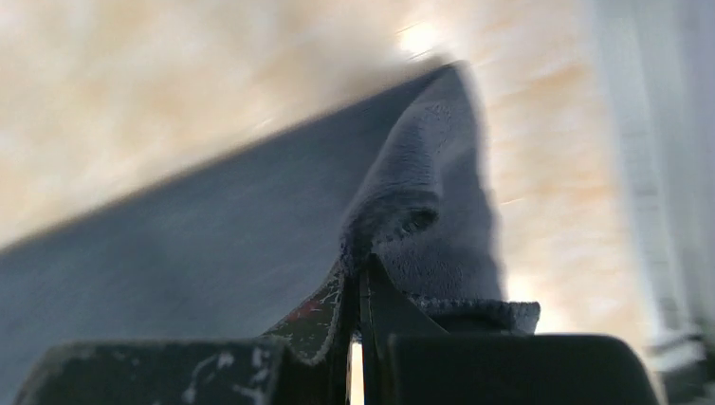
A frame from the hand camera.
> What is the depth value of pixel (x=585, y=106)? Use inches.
8.5
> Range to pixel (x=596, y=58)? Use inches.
8.1
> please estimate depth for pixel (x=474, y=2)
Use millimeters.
195
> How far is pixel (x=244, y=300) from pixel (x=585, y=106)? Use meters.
0.233
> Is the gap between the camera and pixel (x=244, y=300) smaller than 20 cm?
no
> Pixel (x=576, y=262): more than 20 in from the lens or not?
no
